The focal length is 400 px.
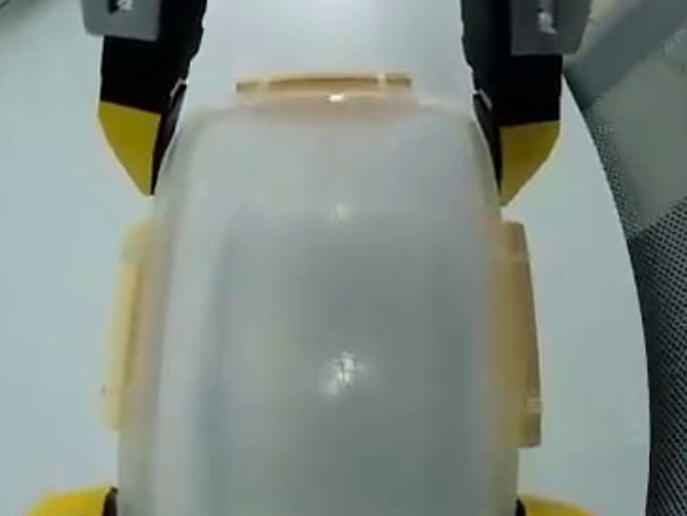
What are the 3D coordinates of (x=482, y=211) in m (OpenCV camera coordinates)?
(0.045, -0.016, 0.123)

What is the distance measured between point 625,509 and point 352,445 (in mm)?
158

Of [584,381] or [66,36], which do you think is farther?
[66,36]

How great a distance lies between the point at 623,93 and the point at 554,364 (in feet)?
0.669

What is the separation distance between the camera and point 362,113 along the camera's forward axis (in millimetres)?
134

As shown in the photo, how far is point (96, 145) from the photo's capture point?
8.81 inches

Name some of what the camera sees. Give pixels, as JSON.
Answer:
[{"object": "clear plastic container", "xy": [322, 356]}, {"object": "side latch", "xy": [121, 328]}]

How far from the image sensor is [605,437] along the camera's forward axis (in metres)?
0.147

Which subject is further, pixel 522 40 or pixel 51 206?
pixel 51 206

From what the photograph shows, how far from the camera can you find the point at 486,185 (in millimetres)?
125

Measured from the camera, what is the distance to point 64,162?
0.221 meters

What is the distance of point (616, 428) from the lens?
148 mm

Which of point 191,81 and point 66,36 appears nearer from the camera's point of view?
point 191,81

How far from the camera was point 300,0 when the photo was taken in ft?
0.909

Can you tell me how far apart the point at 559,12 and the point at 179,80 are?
10.2cm

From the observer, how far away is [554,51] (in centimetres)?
8.3

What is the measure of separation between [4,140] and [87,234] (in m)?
0.179

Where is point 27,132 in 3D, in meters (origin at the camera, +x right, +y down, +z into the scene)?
(-0.255, -0.115, 0.241)
